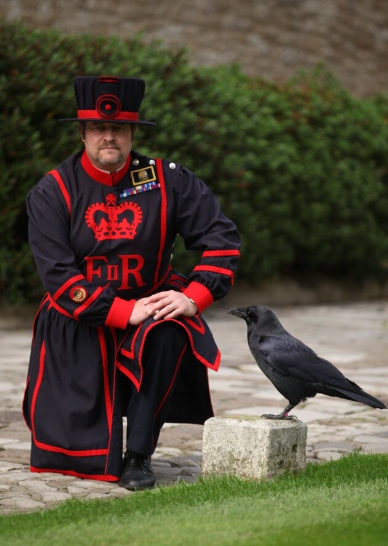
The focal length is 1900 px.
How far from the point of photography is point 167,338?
25.8 feet

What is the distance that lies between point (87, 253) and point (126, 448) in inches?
33.6

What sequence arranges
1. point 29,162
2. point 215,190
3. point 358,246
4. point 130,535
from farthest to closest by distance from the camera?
1. point 358,246
2. point 215,190
3. point 29,162
4. point 130,535

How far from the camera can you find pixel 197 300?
26.6ft

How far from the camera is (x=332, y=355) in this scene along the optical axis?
49.3 ft

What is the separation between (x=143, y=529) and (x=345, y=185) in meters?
18.0

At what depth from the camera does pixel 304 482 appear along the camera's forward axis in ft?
24.0

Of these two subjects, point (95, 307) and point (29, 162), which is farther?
point (29, 162)

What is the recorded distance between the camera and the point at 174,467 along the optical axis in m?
8.60

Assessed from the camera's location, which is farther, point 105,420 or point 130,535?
point 105,420

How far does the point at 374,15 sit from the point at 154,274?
24.0m

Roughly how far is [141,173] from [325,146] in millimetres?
14953

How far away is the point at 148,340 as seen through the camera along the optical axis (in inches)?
309

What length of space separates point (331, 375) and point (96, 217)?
1.29 m

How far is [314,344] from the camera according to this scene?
643 inches

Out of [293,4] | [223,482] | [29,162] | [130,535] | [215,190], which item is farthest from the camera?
[293,4]

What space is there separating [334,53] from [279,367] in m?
24.1

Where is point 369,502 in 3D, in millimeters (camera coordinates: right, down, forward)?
(598, 780, 6457)

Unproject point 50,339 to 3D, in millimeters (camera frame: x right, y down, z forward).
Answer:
(-623, 291, 8266)

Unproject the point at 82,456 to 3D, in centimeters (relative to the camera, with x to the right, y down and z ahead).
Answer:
(-47, 78, 805)

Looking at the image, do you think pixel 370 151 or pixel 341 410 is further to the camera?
pixel 370 151

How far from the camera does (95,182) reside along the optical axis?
27.4ft

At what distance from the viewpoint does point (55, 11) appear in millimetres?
28031
